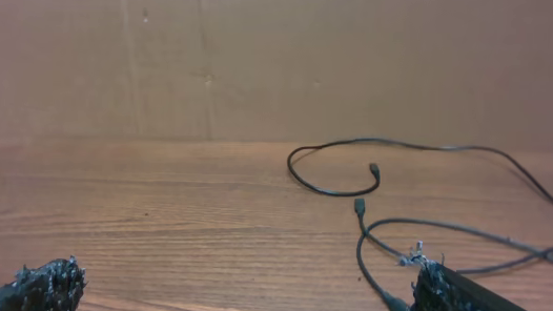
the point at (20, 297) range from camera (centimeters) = 7
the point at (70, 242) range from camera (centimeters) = 38
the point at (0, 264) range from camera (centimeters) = 35
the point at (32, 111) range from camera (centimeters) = 66
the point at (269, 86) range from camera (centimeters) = 60
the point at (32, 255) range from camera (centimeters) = 36
